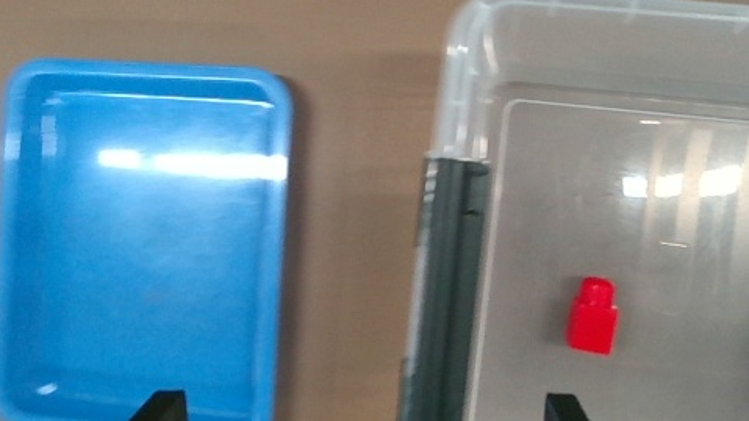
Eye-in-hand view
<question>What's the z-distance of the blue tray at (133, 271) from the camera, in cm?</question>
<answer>54.8 centimetres</answer>
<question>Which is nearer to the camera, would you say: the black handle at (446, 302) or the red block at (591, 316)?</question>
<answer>the black handle</answer>
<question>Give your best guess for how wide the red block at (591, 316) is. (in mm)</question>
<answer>37 millimetres</answer>
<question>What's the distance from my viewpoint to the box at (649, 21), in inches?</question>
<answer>13.6 inches</answer>
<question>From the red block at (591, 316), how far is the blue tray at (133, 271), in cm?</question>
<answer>40.0 centimetres</answer>
